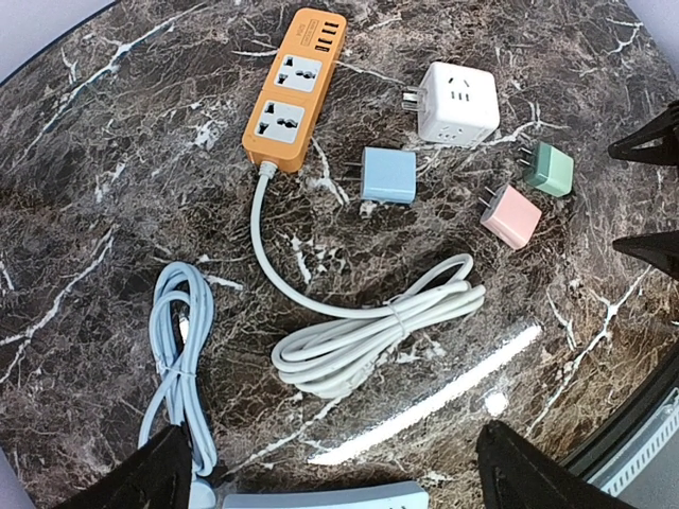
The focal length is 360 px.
- Suppose the image is mirrored across its vertical midline. Is the green adapter then right or left of centre?
- Left.
- Is the claim 'the green adapter is not on the left side of the photo' correct?
- Yes.
- To slide the white plug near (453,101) away from the centre of the photo, which side of it should I push, left or right?
- Left.
